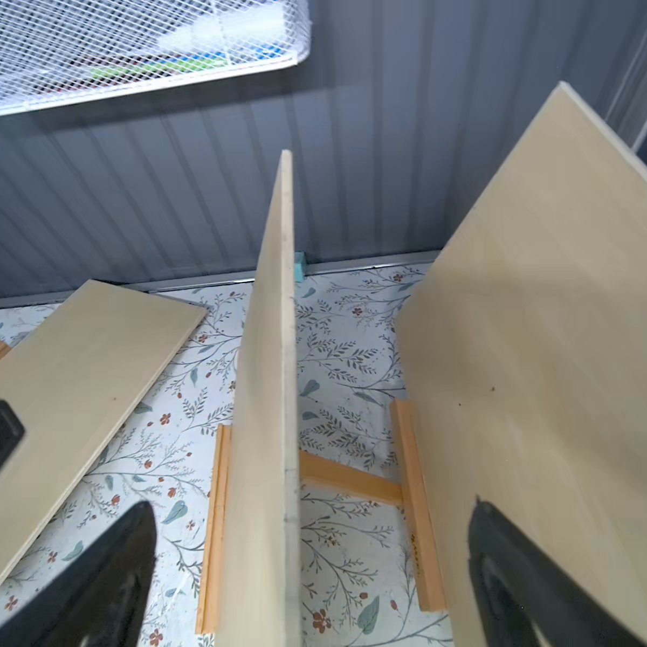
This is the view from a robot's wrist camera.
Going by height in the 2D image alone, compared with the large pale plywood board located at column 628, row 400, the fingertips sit lower.
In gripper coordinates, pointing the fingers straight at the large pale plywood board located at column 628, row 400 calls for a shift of 6.8 inches to the right and 1.6 inches down.
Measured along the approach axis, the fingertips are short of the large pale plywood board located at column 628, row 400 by 3.9 inches.
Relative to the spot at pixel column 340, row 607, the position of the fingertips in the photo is higher.
